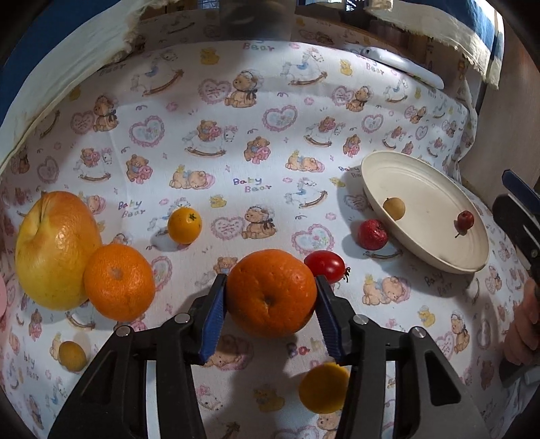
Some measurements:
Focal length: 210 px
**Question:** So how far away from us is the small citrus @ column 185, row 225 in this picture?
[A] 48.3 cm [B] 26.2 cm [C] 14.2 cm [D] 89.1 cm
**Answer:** C

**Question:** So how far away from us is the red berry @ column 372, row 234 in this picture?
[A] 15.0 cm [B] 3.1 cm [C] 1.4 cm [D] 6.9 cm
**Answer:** A

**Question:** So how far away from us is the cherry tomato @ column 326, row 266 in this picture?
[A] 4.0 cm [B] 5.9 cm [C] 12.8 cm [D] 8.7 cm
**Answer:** C

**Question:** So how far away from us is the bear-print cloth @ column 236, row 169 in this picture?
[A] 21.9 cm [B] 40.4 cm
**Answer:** A

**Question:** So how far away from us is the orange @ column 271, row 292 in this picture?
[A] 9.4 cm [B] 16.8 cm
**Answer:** A

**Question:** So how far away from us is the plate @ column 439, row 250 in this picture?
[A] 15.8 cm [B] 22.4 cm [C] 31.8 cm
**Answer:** A

